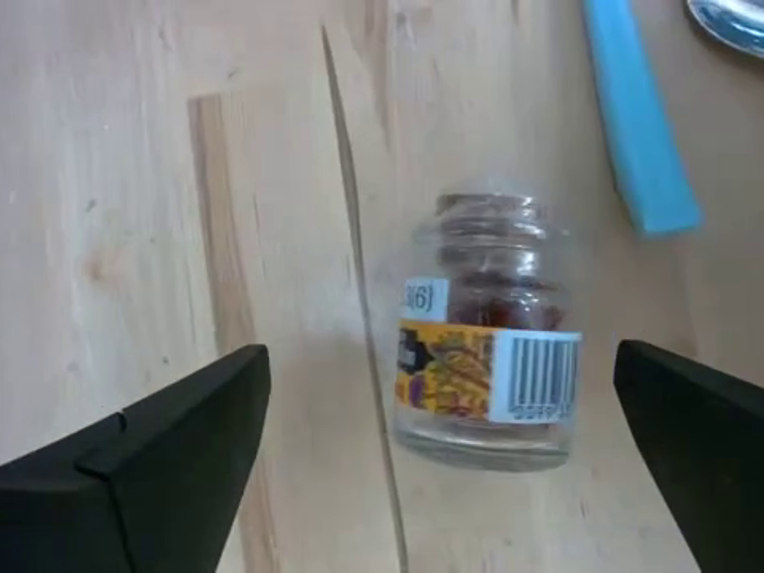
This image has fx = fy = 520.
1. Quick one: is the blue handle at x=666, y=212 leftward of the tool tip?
no
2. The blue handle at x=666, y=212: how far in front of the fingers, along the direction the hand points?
27 mm
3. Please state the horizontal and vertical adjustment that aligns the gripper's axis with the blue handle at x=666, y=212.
52 mm right and 28 mm up
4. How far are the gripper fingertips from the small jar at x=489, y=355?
9 mm
